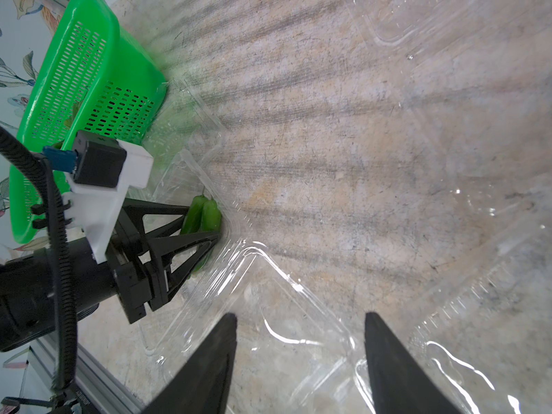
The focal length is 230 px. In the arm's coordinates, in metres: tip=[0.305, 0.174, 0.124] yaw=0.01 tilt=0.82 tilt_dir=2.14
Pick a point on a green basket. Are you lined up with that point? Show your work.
Green basket: pixel (99, 75)
Going straight down, the gripper lands at: (368, 290)
Offset right in the picture ≈ -0.300 m
Offset up in the picture ≈ 0.229 m
Picture right, in the arm's axes = (cos(yaw), sin(yaw)) = (cos(0.01), sin(0.01)) = (1.000, 0.010)
Picture up, in the arm's axes = (-sin(yaw), cos(yaw)) = (-0.010, 1.000)
Move = offset right × picture right + offset up × picture up = -0.300 × (1.000, 0.010) + 0.229 × (-0.010, 1.000) = (-0.302, 0.226) m
New position = tip + move = (0.305, 0.174) + (-0.302, 0.226) = (0.003, 0.400) m
Distance to move = √((-0.302)² + 0.226²) = 0.377 m
Lined up (within 0.02 m)? 0.377 ≥ 0.02, so no
